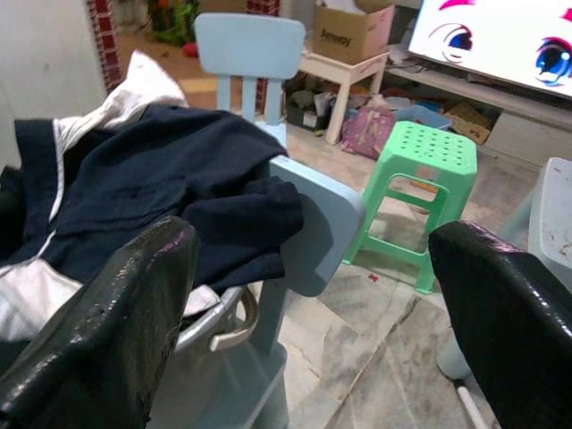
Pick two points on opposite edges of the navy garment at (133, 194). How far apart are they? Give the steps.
Real size: about 31.1 cm
Opposite edges: (25, 189), (300, 202)
Size in the image = sqrt((300 - 25)^2 + (202 - 189)^2) = 275 px
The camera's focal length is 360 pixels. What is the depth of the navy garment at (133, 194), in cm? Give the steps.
Distance from the camera = focal length * real size / size in the image = 360 * 31.1 / 275 = 40.7 cm
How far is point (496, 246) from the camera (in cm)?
7.9
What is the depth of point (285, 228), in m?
0.391
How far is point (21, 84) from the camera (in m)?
0.988
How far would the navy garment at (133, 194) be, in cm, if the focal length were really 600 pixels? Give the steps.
Distance from the camera = focal length * real size / size in the image = 600 * 31.1 / 275 = 67.9 cm
